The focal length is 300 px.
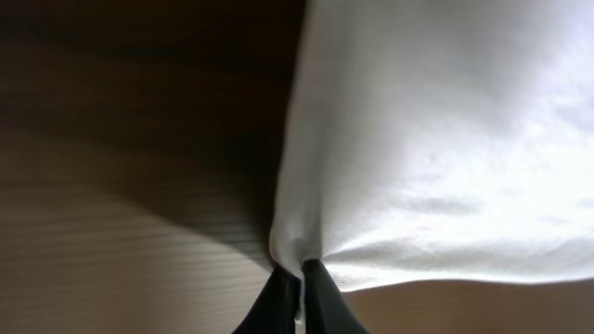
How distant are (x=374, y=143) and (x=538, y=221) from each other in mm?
97

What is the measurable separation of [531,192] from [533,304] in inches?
3.05

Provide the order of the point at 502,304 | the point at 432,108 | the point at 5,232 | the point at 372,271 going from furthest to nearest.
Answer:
the point at 502,304 → the point at 372,271 → the point at 432,108 → the point at 5,232

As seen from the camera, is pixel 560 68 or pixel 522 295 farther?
pixel 522 295

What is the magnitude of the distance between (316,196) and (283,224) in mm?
16

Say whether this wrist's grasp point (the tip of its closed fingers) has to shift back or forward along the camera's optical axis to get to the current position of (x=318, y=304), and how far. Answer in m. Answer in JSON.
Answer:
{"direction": "back", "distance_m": 0.031}

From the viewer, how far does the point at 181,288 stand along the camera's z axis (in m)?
0.09

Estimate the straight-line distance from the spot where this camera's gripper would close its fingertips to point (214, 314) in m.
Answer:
0.03

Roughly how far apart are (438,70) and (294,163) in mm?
54

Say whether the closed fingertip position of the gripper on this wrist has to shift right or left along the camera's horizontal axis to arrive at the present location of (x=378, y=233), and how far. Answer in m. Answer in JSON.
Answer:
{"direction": "right", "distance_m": 0.031}

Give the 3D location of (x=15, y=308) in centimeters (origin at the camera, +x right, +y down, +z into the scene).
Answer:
(-7.9, 3.9, 8.3)

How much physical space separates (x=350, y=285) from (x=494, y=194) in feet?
0.23

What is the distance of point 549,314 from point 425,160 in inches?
5.71

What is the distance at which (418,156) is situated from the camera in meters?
0.11

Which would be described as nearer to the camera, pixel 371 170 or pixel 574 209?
pixel 371 170

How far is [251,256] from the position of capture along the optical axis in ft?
0.31

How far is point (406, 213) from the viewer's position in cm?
11.5

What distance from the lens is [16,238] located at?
0.241 feet

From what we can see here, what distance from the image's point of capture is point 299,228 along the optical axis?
0.11m

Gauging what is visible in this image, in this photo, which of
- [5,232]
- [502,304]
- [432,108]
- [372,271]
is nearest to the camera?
[5,232]

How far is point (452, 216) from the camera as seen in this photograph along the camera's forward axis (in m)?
0.12

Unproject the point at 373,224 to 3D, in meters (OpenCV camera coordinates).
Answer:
(0.028, 0.022, 0.114)

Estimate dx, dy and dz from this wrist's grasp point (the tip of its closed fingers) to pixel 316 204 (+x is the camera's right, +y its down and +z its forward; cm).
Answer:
(0.7, -2.1, 1.1)

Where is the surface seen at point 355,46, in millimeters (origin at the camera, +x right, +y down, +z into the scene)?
(16, -34, 85)

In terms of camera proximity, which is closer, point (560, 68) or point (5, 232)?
point (5, 232)

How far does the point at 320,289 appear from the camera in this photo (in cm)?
7.1

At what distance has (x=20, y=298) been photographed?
3.22 inches
